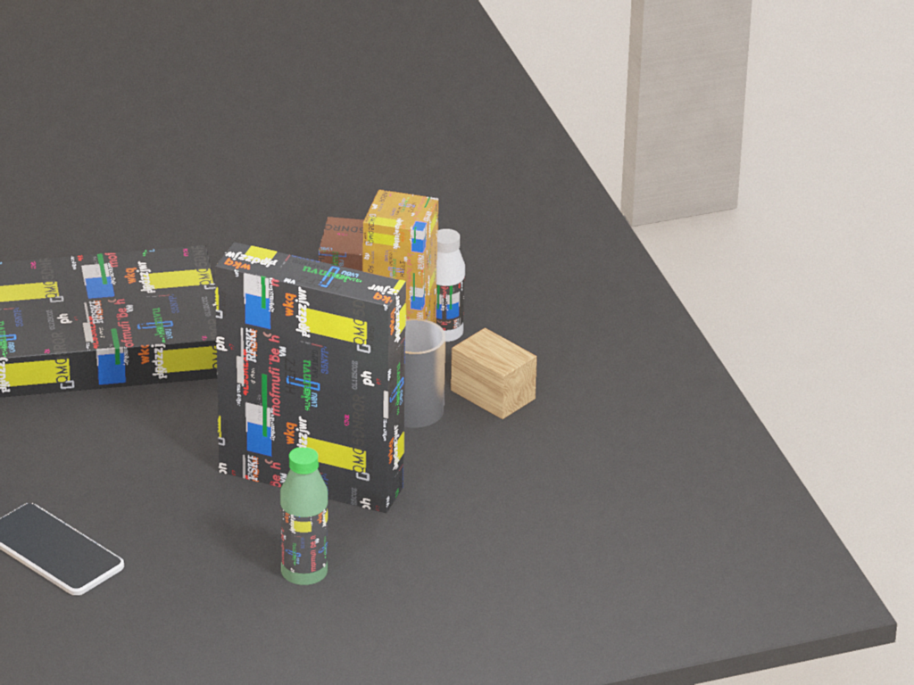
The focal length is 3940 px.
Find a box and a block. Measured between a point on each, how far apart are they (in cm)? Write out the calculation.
Box: pixel (311, 373), depth ≈ 422.6 cm
Block: pixel (494, 373), depth ≈ 441.7 cm
Difference across the image ≈ 19.8 cm
Depth difference = 441.7 - 422.6 = 19.1 cm
Straight-line distance = √(difference across the image² + depth difference²) = √(19.8² + 19.1²) = 27.5 cm
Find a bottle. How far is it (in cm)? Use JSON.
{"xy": [450, 284], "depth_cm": 452.0}
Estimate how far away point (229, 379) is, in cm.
427.2
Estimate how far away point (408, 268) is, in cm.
442.0
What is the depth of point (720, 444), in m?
4.41
